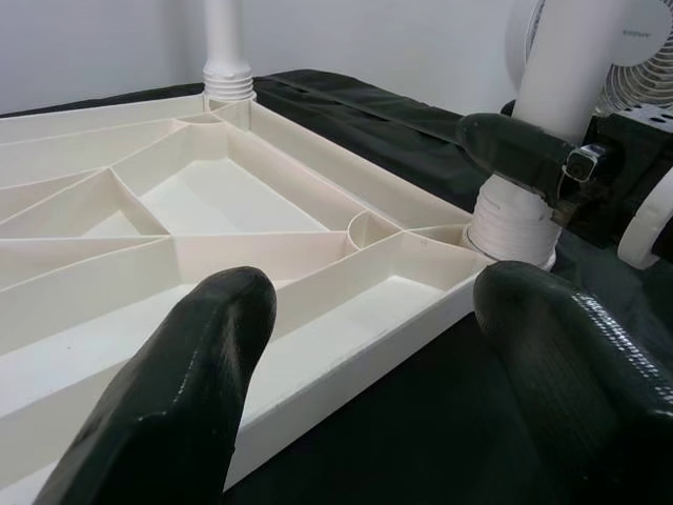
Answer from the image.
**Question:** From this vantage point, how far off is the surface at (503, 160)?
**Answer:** 208 mm.

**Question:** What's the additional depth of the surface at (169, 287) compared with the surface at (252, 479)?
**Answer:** 72 mm.

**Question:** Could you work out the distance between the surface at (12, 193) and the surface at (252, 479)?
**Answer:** 228 mm.

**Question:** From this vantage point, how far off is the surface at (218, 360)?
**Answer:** 65 mm.

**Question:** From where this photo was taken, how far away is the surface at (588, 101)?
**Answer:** 190 mm.

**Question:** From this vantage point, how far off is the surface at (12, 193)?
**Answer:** 255 mm.

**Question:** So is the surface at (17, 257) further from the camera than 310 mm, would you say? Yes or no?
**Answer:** No.

